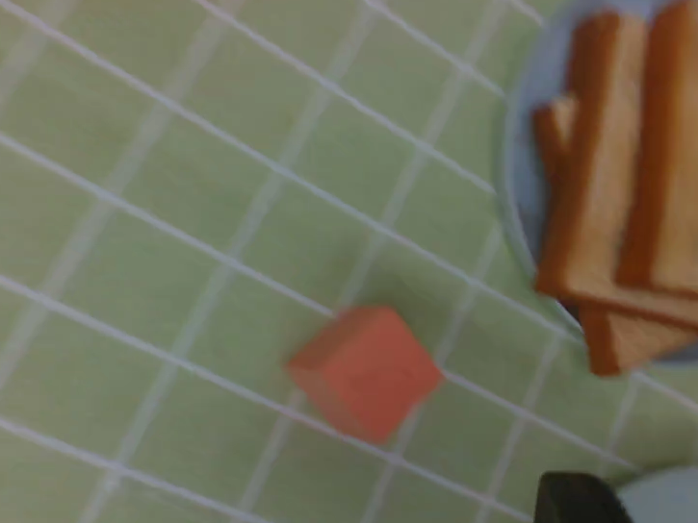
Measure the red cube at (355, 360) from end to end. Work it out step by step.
Physical span ~ 4.5 cm
Edges: (325, 326), (405, 417)
Span in the image = sqrt((405 - 325)**2 + (417 - 326)**2) = 121 px
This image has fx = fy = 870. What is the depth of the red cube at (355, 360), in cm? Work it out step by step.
Depth = focal length * physical span / span in the image = 870 * 4.5 / 121 = 32.4 cm
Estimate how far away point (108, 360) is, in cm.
29.2
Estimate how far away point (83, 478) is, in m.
0.287
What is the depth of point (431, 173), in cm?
35.2
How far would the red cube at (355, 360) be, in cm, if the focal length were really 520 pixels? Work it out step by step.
Depth = focal length * physical span / span in the image = 520 * 4.5 / 121 = 19.3 cm
